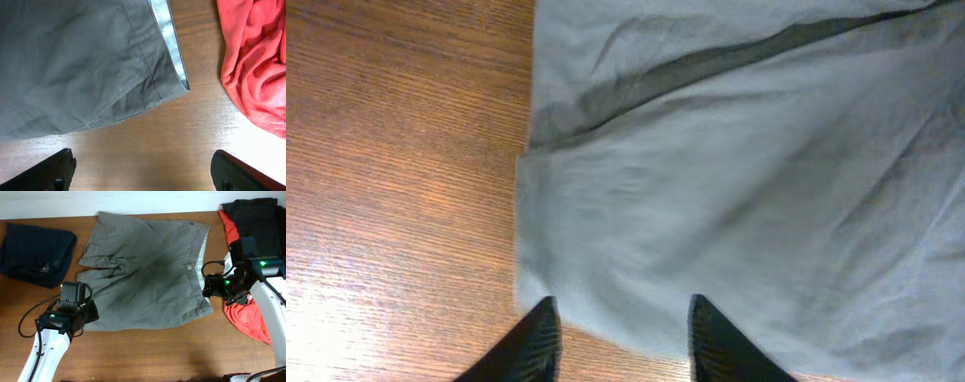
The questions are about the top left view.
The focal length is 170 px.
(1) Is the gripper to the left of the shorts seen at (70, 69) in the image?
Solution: no
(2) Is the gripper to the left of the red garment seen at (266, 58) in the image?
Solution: yes
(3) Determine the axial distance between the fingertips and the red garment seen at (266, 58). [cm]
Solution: 12.9
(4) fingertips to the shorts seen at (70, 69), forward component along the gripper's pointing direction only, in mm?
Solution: 189
